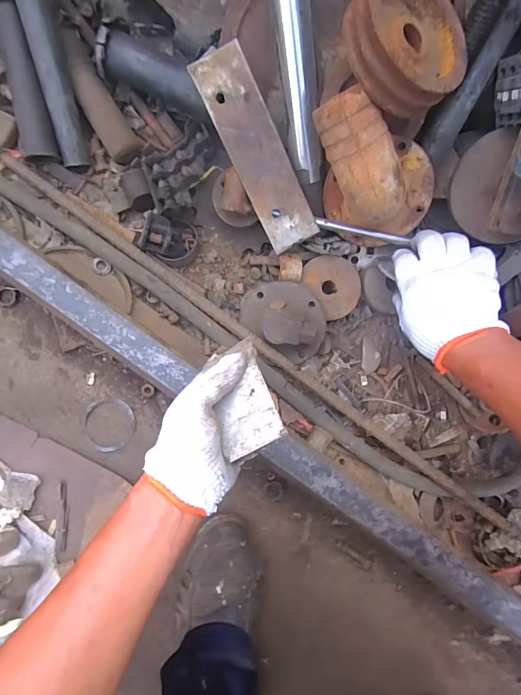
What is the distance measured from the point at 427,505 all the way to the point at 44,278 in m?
0.544

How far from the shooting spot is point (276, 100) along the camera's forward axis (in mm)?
428

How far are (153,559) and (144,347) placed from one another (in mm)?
215

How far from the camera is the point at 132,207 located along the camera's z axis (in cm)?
49.2

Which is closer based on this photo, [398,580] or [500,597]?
[500,597]

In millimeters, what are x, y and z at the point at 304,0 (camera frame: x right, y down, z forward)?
(42, -329, 352)

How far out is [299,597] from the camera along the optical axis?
1.719ft

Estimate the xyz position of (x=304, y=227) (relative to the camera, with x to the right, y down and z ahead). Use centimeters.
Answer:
(5.3, -14.5, 44.8)

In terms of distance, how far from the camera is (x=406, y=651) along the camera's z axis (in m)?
0.517

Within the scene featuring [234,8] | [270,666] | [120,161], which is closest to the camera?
[234,8]

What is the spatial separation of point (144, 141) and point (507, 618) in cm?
72.7

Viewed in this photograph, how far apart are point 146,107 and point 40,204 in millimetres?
186

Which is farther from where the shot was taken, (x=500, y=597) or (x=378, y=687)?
(x=378, y=687)

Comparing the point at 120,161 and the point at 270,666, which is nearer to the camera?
the point at 120,161

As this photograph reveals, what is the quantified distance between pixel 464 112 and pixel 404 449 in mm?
393

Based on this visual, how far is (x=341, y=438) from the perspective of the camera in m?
0.480

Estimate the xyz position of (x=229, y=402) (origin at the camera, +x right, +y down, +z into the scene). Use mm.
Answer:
(-29, 52, 350)

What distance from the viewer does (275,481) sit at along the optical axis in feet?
1.663

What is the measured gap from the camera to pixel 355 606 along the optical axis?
52.2 centimetres

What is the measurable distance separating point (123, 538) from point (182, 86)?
0.460 metres

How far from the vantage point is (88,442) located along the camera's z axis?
49.4cm

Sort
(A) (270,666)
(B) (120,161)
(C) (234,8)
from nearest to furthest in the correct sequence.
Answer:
(C) (234,8), (B) (120,161), (A) (270,666)

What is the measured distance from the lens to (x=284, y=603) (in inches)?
20.70
